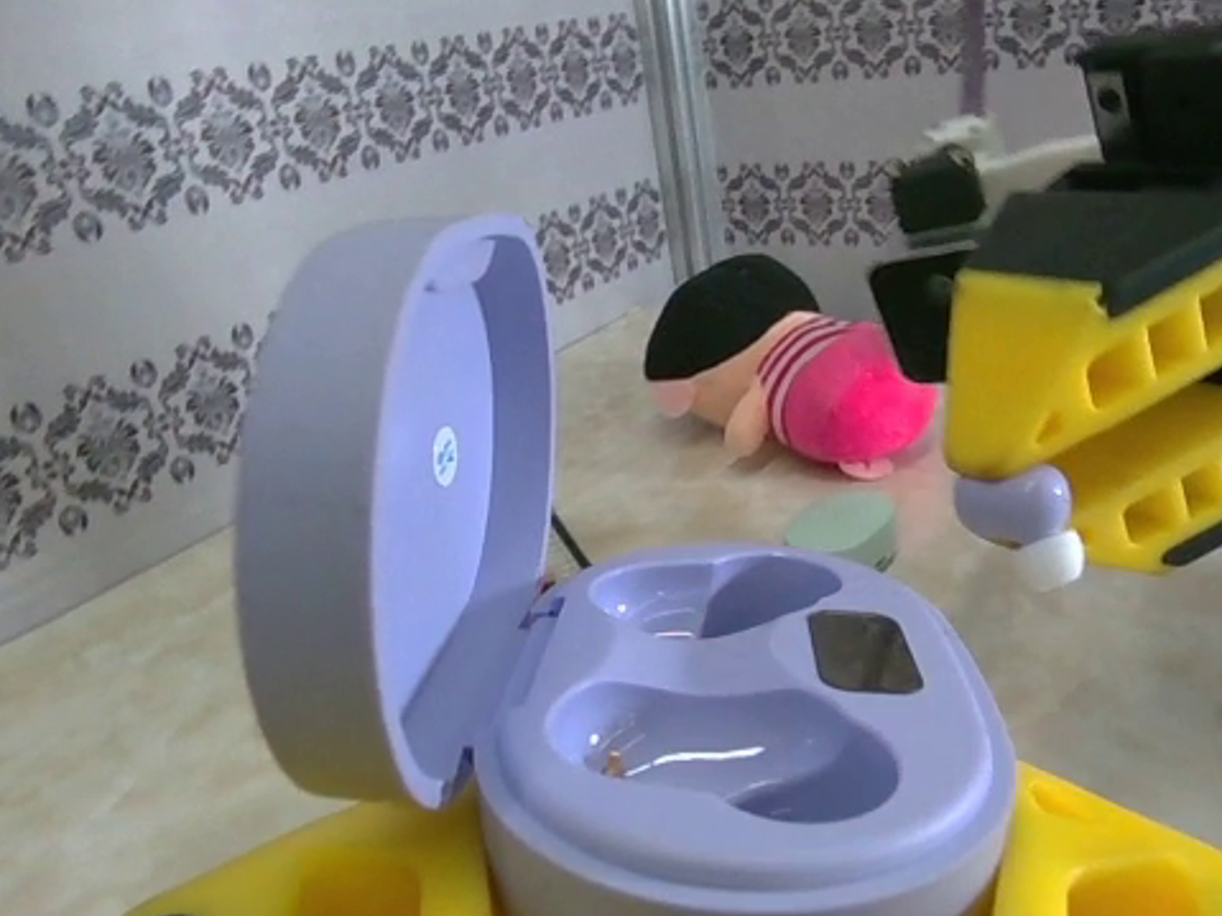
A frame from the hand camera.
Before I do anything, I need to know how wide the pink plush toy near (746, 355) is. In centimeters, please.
approx. 9.0 centimeters
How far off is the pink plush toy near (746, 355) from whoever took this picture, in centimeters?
approx. 55.8 centimeters
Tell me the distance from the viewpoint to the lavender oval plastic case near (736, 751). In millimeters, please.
approx. 75 millimeters
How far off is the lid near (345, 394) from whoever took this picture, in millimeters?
approx. 54 millimeters
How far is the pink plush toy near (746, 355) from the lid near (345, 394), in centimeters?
approx. 50.7 centimeters
